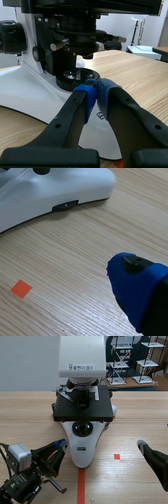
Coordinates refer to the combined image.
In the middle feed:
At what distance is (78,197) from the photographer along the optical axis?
1.185 feet

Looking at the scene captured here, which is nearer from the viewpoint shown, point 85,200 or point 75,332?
point 75,332

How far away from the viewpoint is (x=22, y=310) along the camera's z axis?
0.282m

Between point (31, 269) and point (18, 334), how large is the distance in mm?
84

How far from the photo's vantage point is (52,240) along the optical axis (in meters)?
0.344

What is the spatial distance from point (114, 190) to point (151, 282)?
35.1 cm

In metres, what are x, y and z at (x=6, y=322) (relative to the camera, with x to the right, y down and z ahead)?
(-0.089, 0.081, 0.270)

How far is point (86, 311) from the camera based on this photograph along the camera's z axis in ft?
0.986

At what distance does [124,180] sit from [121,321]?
9.86 inches

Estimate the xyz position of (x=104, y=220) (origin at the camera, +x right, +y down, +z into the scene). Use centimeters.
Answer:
(3.0, -4.8, 38.5)

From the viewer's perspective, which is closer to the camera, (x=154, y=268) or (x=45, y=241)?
(x=154, y=268)

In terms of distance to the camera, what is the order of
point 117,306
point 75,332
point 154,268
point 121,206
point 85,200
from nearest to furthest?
point 154,268
point 75,332
point 117,306
point 85,200
point 121,206

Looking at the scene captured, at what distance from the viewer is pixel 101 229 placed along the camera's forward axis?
37.5 centimetres

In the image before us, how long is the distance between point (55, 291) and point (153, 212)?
0.704 feet

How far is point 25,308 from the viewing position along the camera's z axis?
28.4 cm

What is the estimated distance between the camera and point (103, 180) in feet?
1.220

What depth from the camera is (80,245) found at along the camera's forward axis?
351 mm
